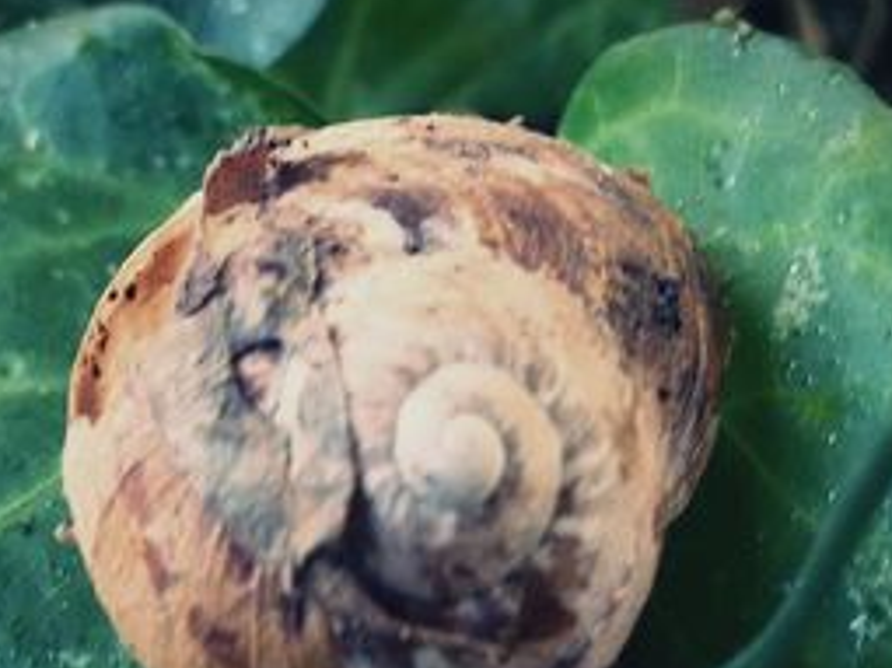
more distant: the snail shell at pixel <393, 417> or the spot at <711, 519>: the spot at <711, 519>
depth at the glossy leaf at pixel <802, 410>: 13.8 centimetres
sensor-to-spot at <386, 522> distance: 11.9 centimetres
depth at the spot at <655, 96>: 15.1 centimetres
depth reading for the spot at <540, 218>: 12.6 centimetres
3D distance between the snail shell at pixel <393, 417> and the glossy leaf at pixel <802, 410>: 2.8 centimetres
